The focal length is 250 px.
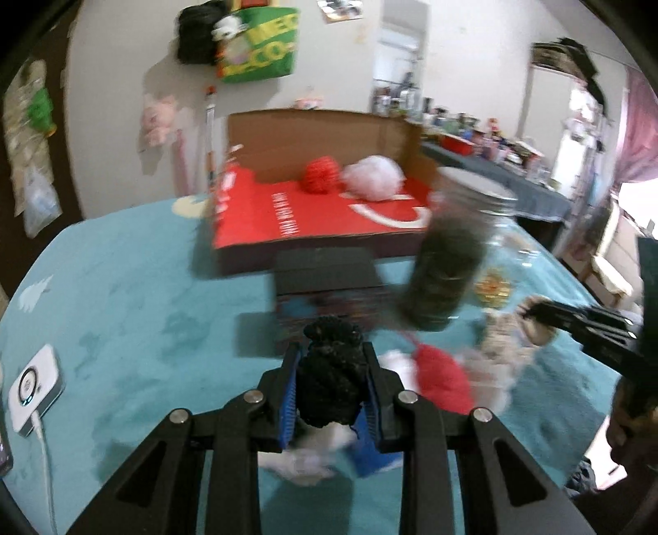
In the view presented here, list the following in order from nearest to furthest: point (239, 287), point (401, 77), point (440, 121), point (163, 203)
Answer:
point (239, 287), point (163, 203), point (440, 121), point (401, 77)

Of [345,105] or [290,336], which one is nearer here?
[290,336]

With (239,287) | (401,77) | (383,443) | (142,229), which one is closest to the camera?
(383,443)

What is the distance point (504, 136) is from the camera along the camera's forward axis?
1.317m

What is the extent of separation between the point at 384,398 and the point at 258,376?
106 millimetres

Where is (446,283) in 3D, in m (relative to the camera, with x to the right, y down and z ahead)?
(0.086, -0.001, 0.171)

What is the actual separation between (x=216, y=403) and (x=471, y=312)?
0.238 m

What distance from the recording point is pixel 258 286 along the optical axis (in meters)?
0.224

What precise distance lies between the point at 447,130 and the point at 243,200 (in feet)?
4.474

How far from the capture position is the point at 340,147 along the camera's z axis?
1.349ft

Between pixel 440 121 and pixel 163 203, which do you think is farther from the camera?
pixel 440 121

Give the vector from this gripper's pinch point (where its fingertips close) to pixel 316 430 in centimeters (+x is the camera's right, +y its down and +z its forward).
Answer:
(-0.7, 4.3, -1.1)

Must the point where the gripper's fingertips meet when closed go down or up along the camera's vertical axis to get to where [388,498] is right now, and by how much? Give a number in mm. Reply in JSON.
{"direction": "down", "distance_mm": 87}

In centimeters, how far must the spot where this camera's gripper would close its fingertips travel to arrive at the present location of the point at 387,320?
9.2

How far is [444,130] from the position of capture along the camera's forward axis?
44.13 inches

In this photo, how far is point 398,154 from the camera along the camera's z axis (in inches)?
17.50

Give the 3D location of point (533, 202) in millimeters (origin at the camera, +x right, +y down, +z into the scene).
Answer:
(1025, -418, 907)

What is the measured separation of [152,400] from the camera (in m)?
0.130

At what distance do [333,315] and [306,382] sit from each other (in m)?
0.059

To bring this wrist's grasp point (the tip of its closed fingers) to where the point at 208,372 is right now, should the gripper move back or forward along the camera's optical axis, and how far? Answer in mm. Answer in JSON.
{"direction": "forward", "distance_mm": 25}

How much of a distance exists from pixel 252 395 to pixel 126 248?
1.037 ft

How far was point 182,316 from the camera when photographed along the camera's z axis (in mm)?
188

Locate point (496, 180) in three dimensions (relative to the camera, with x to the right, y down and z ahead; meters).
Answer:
(0.669, -0.421, 0.781)

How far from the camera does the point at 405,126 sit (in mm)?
404

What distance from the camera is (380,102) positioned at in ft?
3.525

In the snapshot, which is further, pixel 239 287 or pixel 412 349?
pixel 239 287

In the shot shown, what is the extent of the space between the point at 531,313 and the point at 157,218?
19.60 inches
